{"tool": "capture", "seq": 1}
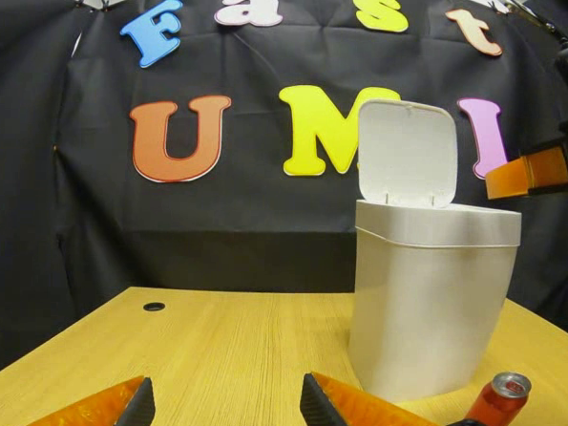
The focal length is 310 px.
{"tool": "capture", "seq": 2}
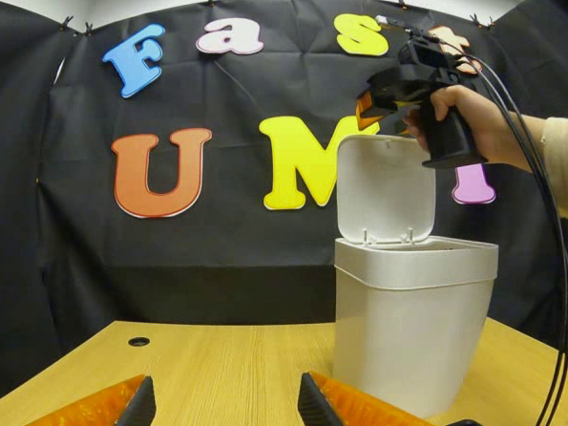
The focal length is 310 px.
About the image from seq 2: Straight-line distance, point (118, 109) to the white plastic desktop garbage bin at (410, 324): 93.4 centimeters.
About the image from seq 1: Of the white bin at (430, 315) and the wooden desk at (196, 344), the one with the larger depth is the wooden desk.
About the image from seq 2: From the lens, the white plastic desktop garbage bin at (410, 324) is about 28.8 centimeters away.
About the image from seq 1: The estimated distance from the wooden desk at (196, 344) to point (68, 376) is 22.5 centimeters.
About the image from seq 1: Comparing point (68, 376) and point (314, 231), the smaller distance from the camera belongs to point (68, 376).
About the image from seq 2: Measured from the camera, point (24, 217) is 62.1 centimeters away.
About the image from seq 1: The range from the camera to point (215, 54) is 78.3 centimeters.
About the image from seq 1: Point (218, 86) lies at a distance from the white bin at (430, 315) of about 79.3 centimeters.
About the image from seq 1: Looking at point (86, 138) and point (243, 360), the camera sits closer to point (243, 360).
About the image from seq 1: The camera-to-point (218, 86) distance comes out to 78.1 centimeters.
